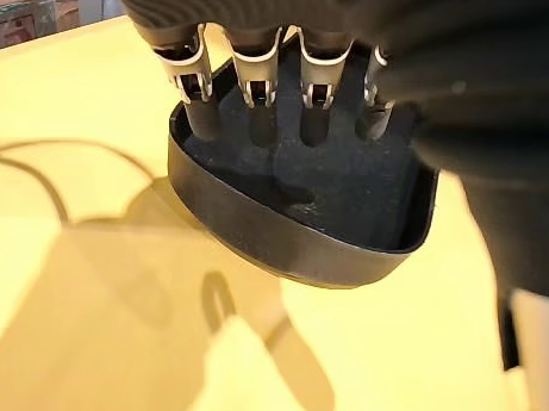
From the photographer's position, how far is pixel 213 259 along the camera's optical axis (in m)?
0.174

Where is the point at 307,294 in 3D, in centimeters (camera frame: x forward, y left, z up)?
(17.7, -1.7, -4.4)

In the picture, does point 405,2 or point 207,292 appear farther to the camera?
point 207,292

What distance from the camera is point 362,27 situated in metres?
0.063

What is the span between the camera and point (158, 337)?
0.461 ft

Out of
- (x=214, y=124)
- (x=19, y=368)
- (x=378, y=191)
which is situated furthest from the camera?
(x=378, y=191)

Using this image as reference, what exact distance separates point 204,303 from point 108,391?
0.047 metres

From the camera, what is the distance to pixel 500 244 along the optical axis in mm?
61

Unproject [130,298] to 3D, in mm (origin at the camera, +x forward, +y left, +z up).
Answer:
(148, 59, -38)

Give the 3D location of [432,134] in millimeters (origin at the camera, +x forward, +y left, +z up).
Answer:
(61, -27, 12)

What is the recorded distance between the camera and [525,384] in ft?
0.225

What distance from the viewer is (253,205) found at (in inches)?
5.99

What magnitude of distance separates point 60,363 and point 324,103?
0.137 meters

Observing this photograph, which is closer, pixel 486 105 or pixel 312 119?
pixel 486 105

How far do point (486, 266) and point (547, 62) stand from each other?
0.234m

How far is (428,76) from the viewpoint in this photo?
0.055m

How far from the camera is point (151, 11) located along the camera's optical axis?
0.261ft

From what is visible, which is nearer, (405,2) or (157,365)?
(405,2)

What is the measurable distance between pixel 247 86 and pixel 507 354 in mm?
121

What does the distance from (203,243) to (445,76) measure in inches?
5.69

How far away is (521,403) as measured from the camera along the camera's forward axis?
17.4cm

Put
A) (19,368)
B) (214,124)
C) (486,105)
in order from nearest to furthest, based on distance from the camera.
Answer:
(486,105), (19,368), (214,124)
